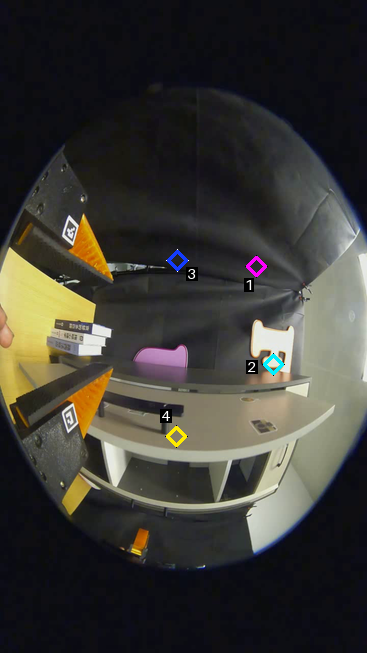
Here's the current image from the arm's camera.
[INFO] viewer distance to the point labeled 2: 65.6 cm
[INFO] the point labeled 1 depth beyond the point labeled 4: 39.0 cm
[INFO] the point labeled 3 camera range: 57.8 cm
